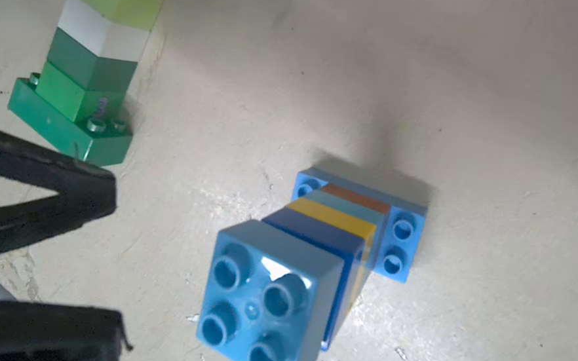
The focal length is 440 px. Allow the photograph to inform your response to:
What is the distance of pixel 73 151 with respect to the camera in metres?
0.248

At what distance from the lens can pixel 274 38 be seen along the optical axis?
232mm

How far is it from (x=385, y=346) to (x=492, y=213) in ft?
0.278

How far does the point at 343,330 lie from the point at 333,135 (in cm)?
9.7

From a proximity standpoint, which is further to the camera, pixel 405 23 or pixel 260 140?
pixel 260 140

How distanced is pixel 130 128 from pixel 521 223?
0.725ft

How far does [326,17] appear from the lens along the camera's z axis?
0.221 metres

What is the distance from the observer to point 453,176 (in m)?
0.209

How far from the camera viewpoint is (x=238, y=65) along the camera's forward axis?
241 mm

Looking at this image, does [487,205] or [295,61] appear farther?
[295,61]

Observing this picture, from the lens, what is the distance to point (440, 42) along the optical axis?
8.00 inches

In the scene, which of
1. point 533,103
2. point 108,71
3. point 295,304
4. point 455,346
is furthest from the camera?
point 108,71

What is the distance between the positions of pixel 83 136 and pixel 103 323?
174 millimetres

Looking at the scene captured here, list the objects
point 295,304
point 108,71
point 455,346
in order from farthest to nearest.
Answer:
1. point 108,71
2. point 455,346
3. point 295,304

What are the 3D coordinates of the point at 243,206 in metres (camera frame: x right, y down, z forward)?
(-0.025, 0.013, 0.251)

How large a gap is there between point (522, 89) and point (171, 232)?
0.665 feet

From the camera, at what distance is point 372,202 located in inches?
7.86

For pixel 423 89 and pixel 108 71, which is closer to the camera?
pixel 423 89

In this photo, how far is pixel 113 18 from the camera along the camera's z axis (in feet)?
0.754

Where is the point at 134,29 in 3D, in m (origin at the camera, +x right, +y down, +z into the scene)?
(-0.085, -0.078, 0.245)

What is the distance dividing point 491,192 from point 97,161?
0.211m

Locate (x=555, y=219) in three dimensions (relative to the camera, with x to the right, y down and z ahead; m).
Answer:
(0.120, 0.016, 0.195)

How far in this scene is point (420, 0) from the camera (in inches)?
8.03
